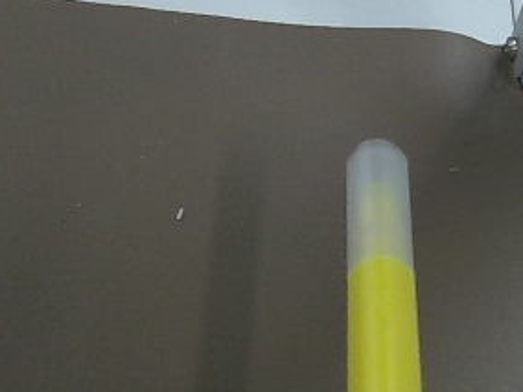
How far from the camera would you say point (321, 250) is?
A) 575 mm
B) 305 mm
B) 305 mm
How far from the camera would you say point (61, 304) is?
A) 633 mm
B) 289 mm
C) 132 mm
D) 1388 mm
B) 289 mm
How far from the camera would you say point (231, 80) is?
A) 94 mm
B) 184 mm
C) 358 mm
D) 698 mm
C) 358 mm
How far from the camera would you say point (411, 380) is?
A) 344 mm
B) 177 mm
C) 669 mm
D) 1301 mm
B) 177 mm
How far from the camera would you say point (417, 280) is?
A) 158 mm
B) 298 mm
B) 298 mm
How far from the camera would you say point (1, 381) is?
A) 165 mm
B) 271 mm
B) 271 mm
